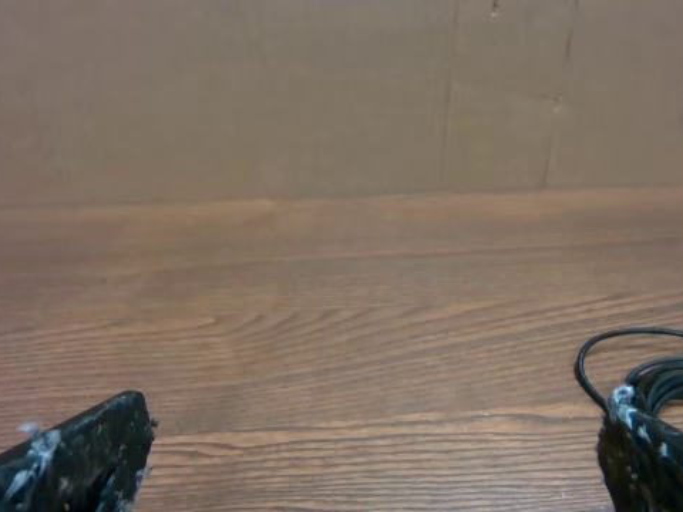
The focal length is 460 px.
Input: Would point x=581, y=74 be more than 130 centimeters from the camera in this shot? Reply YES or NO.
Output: NO
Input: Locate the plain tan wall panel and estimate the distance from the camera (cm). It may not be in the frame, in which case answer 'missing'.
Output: x=211, y=100, 56.4 centimeters
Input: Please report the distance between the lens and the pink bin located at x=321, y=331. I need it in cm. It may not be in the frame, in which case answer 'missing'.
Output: missing
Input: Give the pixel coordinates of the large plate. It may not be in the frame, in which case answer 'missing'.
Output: missing
